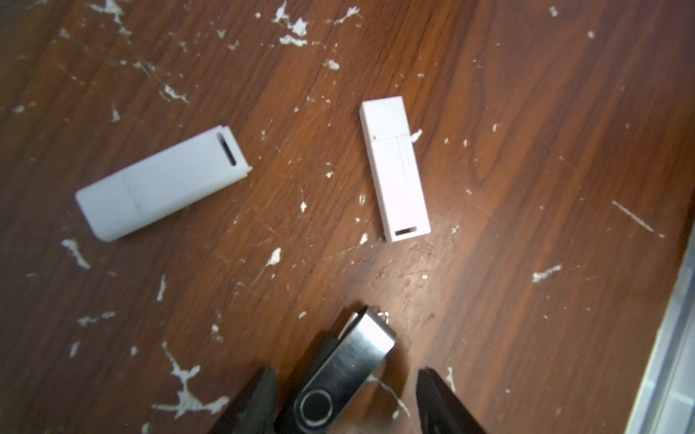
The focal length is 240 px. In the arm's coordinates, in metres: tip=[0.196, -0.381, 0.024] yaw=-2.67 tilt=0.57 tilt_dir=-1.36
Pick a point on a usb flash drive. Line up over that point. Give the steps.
Usb flash drive: pixel (160, 184)
Going straight down, the gripper lands at: (347, 368)
Offset right in the image ~ -0.067 m
Offset up in the image ~ 0.065 m
Image right, in the arm's axes = (cos(yaw), sin(yaw)) = (cos(-2.67), sin(-2.67)) = (-0.891, -0.454)
Image up, in the arm's axes = (-sin(yaw), cos(yaw)) = (0.454, -0.891)
Move = offset right * image right + offset up * image up = -0.067 * (-0.891, -0.454) + 0.065 * (0.454, -0.891) = (0.089, -0.027) m
New position = tip + move = (0.196, -0.381) + (0.089, -0.027) = (0.285, -0.408) m
Distance to move = sqrt(0.089**2 + (-0.027)**2) = 0.093 m
Lined up before moving (within 0.02 m)? 0.093 >= 0.02, so no
